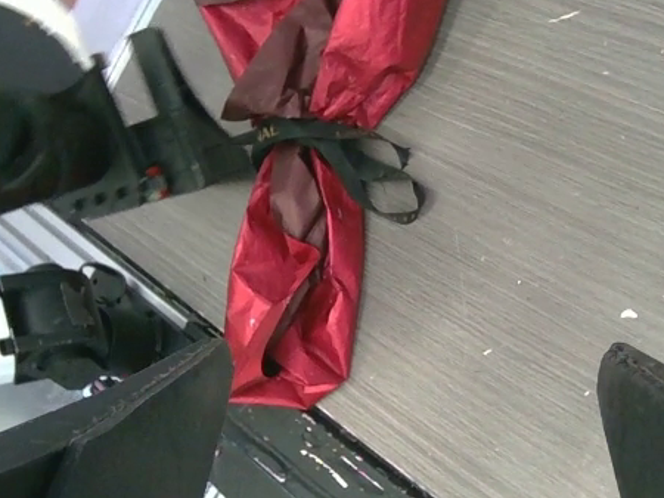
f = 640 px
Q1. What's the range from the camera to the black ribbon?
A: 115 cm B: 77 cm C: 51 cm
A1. C

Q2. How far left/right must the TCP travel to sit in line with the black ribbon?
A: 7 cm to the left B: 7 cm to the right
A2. A

